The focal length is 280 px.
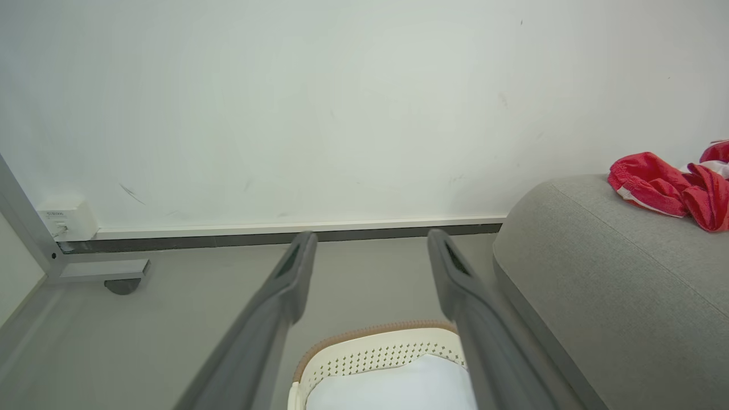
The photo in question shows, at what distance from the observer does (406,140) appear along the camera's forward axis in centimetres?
71.3

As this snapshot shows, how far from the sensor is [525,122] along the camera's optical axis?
0.75 metres

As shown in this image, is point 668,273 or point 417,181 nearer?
point 668,273

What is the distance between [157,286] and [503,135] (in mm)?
965

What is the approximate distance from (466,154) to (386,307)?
1.530 ft

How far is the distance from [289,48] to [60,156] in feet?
1.80

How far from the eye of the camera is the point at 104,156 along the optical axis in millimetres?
585

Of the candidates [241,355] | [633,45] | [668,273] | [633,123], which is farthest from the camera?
[633,123]

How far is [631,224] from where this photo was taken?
1.470 ft

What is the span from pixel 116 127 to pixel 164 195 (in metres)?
0.17

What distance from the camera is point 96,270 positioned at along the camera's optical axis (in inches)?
22.55

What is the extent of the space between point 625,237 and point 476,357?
544 millimetres

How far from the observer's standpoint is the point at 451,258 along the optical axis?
0.09 metres

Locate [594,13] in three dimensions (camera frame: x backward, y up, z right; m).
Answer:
(-0.615, 0.479, 0.538)

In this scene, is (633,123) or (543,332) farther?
(633,123)

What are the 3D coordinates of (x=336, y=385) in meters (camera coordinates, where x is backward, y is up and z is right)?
(-0.461, -0.283, -0.047)

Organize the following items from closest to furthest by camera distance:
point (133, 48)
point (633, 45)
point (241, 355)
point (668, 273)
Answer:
1. point (241, 355)
2. point (668, 273)
3. point (133, 48)
4. point (633, 45)

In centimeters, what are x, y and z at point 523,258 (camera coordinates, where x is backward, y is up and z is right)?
(-60.0, -9.0, 34.6)

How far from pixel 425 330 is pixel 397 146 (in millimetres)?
448

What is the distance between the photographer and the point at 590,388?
46.0cm

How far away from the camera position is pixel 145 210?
0.68 metres

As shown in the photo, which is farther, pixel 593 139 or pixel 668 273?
pixel 593 139

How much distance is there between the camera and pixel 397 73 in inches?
24.17
